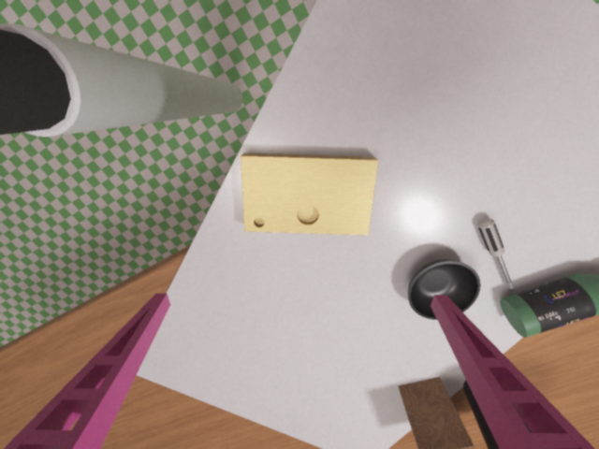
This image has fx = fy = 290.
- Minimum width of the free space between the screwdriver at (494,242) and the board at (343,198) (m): 0.12
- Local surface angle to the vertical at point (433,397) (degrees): 0
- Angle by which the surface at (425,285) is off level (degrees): 1
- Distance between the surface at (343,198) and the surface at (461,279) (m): 0.18
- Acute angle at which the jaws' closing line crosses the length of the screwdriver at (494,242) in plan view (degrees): 59
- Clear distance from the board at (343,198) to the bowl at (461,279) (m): 0.07
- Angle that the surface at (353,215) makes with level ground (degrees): 0
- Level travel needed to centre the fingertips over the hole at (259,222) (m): 0.07
